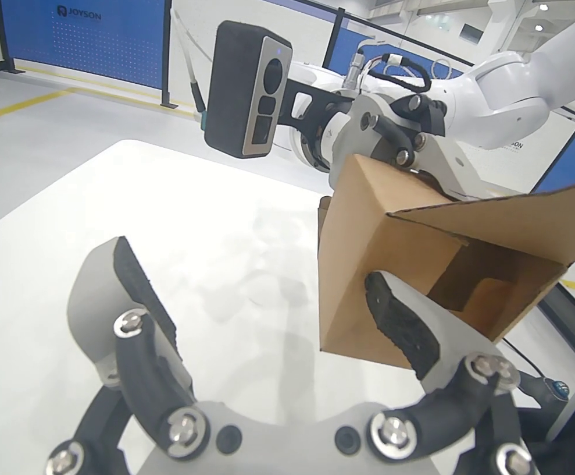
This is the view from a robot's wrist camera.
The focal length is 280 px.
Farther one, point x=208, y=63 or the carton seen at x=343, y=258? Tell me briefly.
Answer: Depth comparison of point x=208, y=63 and the carton seen at x=343, y=258: the farther is point x=208, y=63.
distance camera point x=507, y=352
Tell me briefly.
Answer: Point x=507, y=352 is at a depth of 1.241 metres.
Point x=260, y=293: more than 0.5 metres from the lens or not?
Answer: Nope
